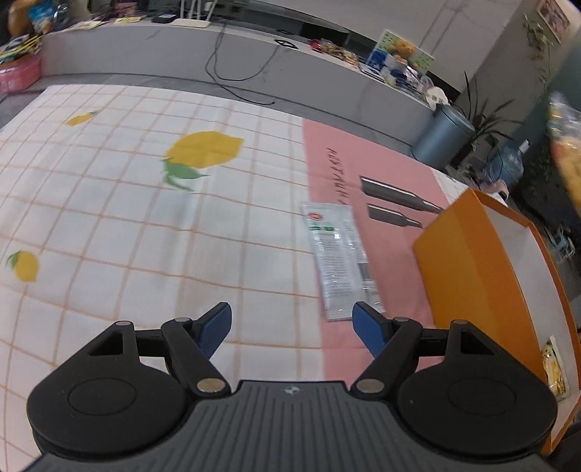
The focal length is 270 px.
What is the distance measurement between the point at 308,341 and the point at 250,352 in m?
0.051

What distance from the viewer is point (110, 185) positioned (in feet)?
0.762

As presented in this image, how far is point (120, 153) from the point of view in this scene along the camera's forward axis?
0.260 meters

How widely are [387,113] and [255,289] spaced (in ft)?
4.919

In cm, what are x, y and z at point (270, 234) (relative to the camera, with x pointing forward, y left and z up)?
(26.7, 2.0, 1.0)

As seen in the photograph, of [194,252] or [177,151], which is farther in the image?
[177,151]

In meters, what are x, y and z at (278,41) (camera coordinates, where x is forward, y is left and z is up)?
(1.083, 0.061, 1.023)

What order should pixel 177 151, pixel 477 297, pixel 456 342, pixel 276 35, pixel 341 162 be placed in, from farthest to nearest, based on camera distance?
pixel 276 35
pixel 341 162
pixel 177 151
pixel 477 297
pixel 456 342

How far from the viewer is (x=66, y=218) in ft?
0.637

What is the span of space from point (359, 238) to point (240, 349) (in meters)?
0.184

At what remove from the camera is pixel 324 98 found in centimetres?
129.8

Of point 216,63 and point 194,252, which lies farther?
point 216,63

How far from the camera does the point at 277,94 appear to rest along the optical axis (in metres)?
1.269

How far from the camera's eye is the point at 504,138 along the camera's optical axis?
165.1 centimetres

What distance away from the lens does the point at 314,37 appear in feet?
4.071

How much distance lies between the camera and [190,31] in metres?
0.924

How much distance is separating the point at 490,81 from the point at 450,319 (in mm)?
2052
